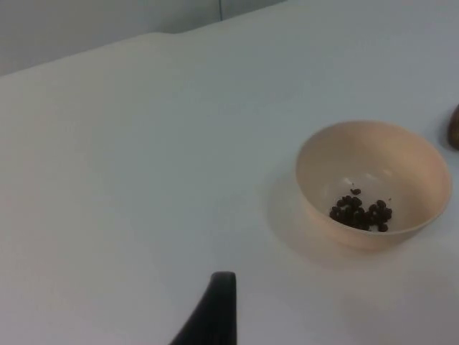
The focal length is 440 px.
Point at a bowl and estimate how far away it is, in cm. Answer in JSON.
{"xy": [376, 157], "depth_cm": 48.8}
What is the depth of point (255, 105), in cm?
60.8
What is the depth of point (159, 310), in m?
0.42
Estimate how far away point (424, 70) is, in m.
0.64
